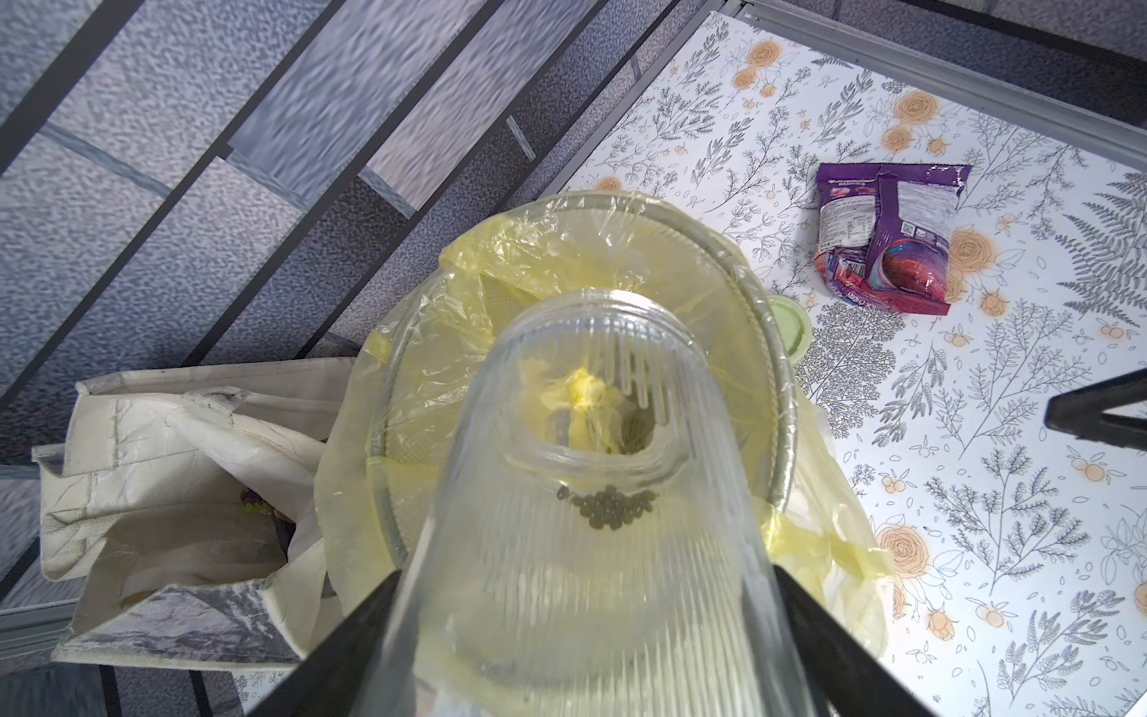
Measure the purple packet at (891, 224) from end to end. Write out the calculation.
Actual size: about 14.7 cm
Opposite edges: (889, 310), (893, 163)
Size in the image = sqrt((893 - 889)^2 + (310 - 163)^2) = 147 px
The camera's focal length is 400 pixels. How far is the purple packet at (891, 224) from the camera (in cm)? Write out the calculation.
Distance = focal length * actual size / size in the image = 400 * 14.7 / 147 = 40.0 cm
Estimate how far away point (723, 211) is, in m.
0.500
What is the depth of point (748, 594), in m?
0.077
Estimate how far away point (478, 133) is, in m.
0.507
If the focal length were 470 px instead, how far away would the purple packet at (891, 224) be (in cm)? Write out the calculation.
Distance = focal length * actual size / size in the image = 470 * 14.7 / 147 = 47.0 cm
